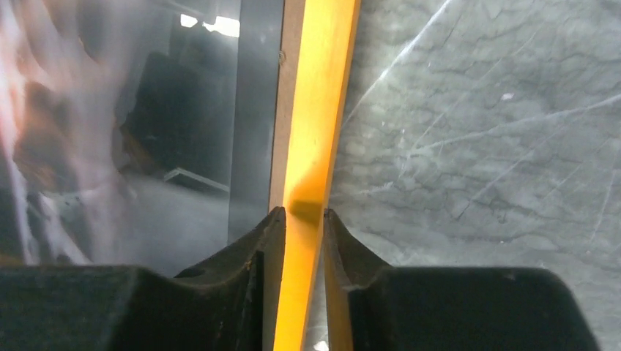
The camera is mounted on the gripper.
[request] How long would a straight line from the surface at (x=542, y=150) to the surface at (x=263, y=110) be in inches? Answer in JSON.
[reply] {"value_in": 5.3}
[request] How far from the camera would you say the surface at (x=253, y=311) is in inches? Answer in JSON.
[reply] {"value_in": 2.9}
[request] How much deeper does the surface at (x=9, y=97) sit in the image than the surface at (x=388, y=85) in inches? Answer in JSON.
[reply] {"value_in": 1.9}
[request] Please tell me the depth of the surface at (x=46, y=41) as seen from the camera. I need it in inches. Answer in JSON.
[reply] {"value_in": 7.2}
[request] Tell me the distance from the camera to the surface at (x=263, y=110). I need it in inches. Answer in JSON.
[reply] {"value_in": 6.5}
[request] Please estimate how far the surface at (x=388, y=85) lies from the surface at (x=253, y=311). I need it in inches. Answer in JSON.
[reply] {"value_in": 4.7}
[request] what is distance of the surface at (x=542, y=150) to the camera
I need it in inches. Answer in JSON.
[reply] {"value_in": 5.7}
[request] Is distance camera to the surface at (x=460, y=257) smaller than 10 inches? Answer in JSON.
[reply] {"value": true}
